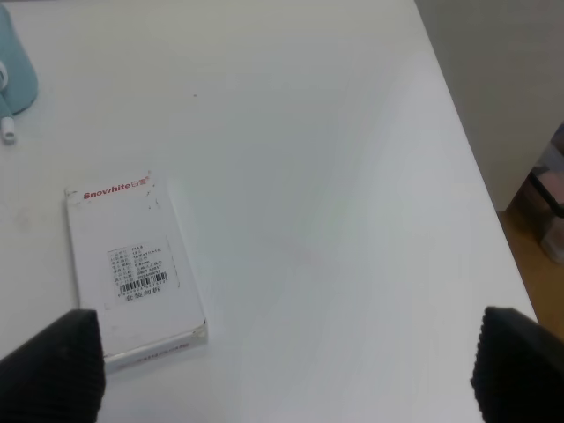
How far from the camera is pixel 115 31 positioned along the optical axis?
569 millimetres

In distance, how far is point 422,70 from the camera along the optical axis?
0.543 metres

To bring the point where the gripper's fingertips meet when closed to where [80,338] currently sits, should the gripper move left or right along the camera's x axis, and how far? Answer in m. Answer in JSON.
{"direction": "left", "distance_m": 0.041}

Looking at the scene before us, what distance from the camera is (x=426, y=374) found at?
35.5 cm

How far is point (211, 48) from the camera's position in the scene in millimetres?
557

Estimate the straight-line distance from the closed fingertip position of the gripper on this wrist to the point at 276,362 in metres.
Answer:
0.247

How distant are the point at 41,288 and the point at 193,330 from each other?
0.120 m

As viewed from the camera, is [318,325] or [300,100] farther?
[300,100]

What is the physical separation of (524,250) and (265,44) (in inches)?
39.07

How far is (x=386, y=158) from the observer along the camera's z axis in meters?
0.470

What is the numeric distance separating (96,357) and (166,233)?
282 millimetres

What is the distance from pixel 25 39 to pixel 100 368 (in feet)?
1.770

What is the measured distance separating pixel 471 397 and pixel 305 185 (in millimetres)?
202

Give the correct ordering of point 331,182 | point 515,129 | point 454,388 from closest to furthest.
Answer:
1. point 454,388
2. point 331,182
3. point 515,129

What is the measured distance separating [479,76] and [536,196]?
472mm

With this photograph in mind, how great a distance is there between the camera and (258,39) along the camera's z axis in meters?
0.568

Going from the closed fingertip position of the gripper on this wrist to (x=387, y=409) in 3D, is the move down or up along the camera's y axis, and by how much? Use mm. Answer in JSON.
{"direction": "down", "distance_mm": 95}

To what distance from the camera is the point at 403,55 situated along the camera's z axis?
0.557 metres

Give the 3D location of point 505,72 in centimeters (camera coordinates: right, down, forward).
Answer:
(37.8, -23.8, 92.5)

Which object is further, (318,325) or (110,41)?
(110,41)

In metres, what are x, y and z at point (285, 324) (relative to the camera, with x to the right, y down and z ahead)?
(0.001, 0.078, 0.373)

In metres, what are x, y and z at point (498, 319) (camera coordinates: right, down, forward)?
(0.044, 0.022, 0.112)

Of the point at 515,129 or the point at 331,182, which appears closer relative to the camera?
the point at 331,182

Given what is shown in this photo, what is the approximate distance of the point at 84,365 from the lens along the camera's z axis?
4.19 inches

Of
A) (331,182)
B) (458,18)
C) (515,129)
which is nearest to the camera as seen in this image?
(331,182)

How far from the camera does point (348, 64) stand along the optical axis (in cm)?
54.6

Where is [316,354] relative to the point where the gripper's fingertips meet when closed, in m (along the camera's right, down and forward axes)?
(0.020, 0.066, 0.241)
